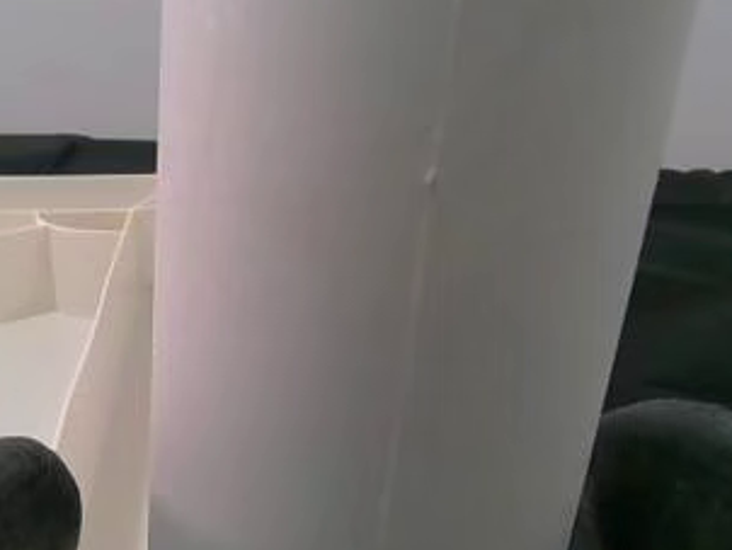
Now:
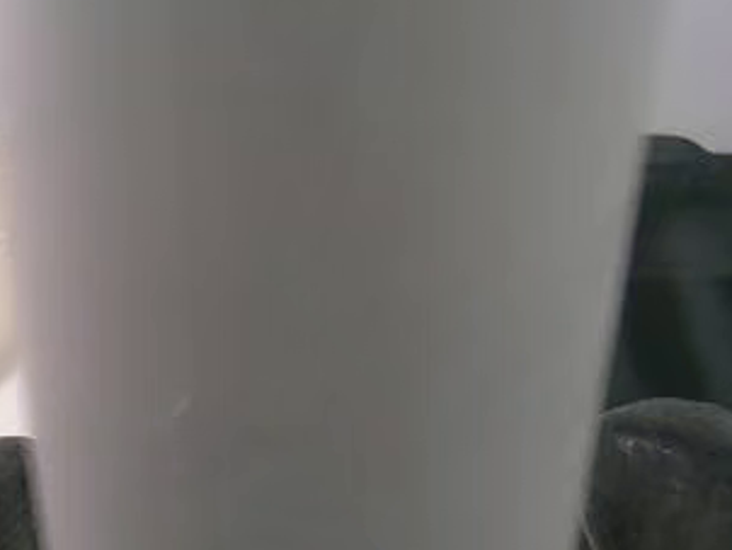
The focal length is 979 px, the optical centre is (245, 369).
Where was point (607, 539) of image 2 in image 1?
on the gripper
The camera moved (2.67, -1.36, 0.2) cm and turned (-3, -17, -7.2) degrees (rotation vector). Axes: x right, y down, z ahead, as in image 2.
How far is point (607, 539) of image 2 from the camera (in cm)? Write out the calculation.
Match in image 1: it moves with the camera, so can't triangulate
Estimated depth ≈ 9.0 cm
